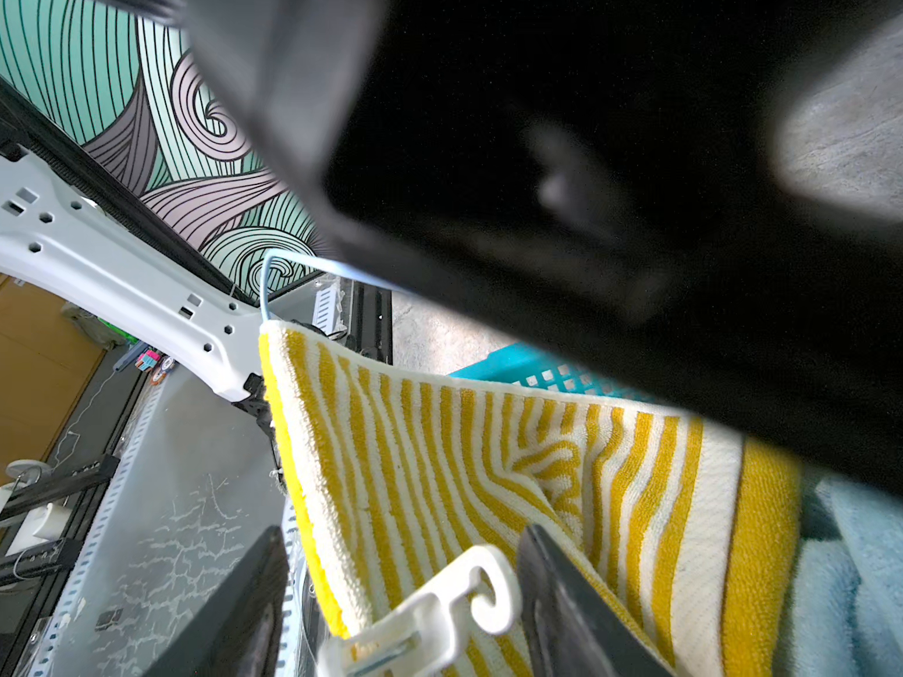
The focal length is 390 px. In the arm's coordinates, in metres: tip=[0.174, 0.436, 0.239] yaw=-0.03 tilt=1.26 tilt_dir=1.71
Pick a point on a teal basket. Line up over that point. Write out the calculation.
Teal basket: at (518, 363)
Going straight down, the gripper lands at: (561, 657)
Gap right in the image ≈ 0.026 m, after correcting for the viewing angle (in raw pixels, the point is left of the landing spot)
Gap up in the image ≈ 0.135 m
Image right, in the arm's axes = (cos(yaw), sin(yaw)) = (cos(-0.03), sin(-0.03)) = (1.000, -0.030)
Image up, in the arm's axes = (-sin(yaw), cos(yaw)) = (0.030, 1.000)
Move = gap right * image right + gap up * image up = 0.026 * (1.000, -0.030) + 0.135 * (0.030, 1.000) = (0.030, 0.134) m
Goal = tip + move = (0.174, 0.436) + (0.030, 0.134) = (0.204, 0.570) m
Length of the move = sqrt(0.030^2 + 0.134^2) = 0.137 m
Already lined up (within 0.02 m)? 0.137 >= 0.02, so no
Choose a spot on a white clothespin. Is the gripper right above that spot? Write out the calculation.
White clothespin: at (421, 637)
Going straight down, the gripper lands at: (561, 657)
Gap right in the image ≈ 0.009 m, after correcting for the viewing angle (in raw pixels, the point is left of the landing spot)
Gap up in the image ≈ -0.017 m, after correcting for the viewing angle (in raw pixels, the point is above the landing spot)
Image right, in the arm's axes = (cos(yaw), sin(yaw)) = (cos(-0.03), sin(-0.03)) = (1.000, -0.030)
Image up, in the arm's axes = (-sin(yaw), cos(yaw)) = (0.030, 1.000)
Move = gap right * image right + gap up * image up = 0.009 * (1.000, -0.030) + (-0.017) * (0.030, 1.000) = (0.008, -0.017) m
Goal = tip + move = (0.174, 0.436) + (0.008, -0.017) = (0.182, 0.419) m
Length of the move = sqrt(0.008^2 + (-0.017)^2) = 0.019 m
Lined up (within 0.02 m)? 0.019 < 0.02, so yes
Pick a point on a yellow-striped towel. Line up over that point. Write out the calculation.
Yellow-striped towel: at (619, 479)
Going straight down, the gripper lands at: (561, 657)
Gap right in the image ≈ 0.061 m
Gap up in the image ≈ 0.062 m
Image right, in the arm's axes = (cos(yaw), sin(yaw)) = (cos(-0.03), sin(-0.03)) = (1.000, -0.030)
Image up, in the arm's axes = (-sin(yaw), cos(yaw)) = (0.030, 1.000)
Move = gap right * image right + gap up * image up = 0.061 * (1.000, -0.030) + 0.062 * (0.030, 1.000) = (0.063, 0.060) m
Goal = tip + move = (0.174, 0.436) + (0.063, 0.060) = (0.237, 0.496) m
Length of the move = sqrt(0.063^2 + 0.060^2) = 0.087 m
Already lined up (within 0.02 m)? 0.087 >= 0.02, so no
